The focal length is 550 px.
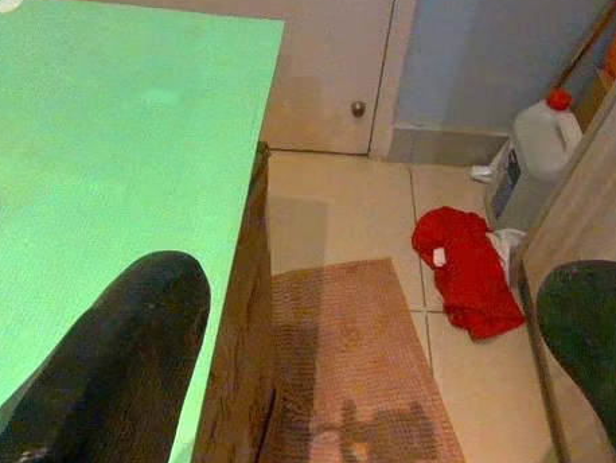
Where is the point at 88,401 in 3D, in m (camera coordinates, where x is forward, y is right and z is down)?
(0.062, -0.025, 0.019)

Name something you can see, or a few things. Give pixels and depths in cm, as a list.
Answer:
- red cloth (470,269): 92.5 cm
- brown rug (349,438): 80.1 cm
- white jug (537,155): 86.3 cm

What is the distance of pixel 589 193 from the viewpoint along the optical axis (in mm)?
694

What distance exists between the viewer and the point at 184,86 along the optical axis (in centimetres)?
42.0

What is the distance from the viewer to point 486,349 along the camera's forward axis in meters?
0.884

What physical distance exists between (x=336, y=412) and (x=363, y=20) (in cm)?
64.9

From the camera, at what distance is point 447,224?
98.1 cm

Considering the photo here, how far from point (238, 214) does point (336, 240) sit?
2.234ft

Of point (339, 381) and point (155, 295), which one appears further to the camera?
point (339, 381)

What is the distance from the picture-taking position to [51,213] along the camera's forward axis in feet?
1.072

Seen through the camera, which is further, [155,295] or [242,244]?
[242,244]

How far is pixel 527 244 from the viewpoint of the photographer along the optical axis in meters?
0.868

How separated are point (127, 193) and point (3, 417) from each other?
11.60 inches

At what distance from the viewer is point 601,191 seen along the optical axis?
66.5 cm

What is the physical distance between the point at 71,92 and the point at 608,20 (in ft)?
2.727

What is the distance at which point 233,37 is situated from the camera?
0.476m

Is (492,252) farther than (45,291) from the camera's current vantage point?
Yes

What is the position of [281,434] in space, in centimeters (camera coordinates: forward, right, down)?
(80.5, -3.9, 30.3)
